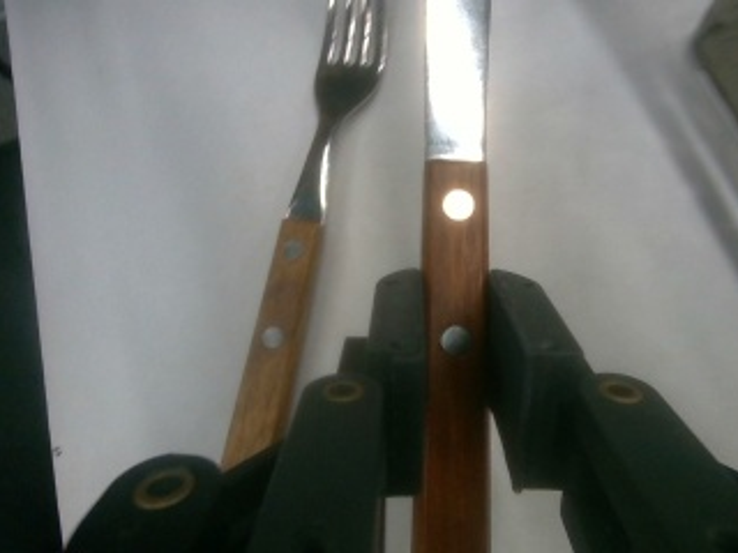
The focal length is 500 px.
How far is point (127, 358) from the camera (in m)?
0.161
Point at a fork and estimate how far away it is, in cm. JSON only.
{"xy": [354, 42], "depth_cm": 18.4}
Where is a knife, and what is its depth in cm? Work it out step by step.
Location: (453, 498)
Edges: (425, 276), (485, 276)
Size in the image = 485 - 425 = 60 px
Actual size ≈ 1.1 cm
Depth = focal length · actual size / size in the image = 500 · 1.1 / 60 = 9.2 cm
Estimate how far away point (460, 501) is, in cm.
8.4
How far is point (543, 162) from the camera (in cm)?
16.5
